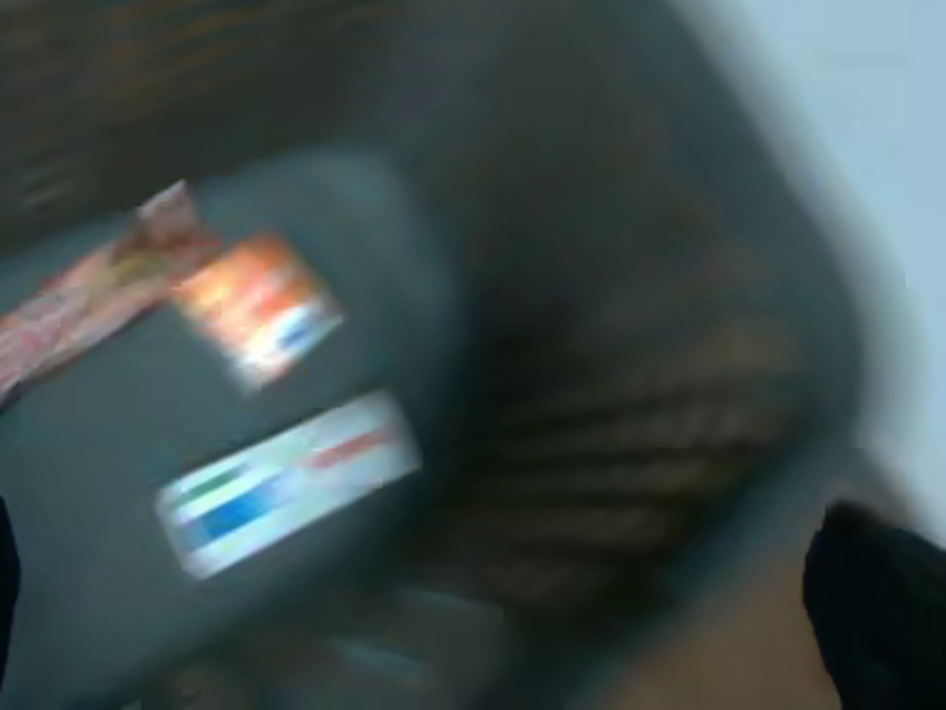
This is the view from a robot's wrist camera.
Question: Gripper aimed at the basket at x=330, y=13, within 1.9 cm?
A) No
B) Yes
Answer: A

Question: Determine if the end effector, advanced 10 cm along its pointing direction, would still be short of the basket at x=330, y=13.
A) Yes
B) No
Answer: A

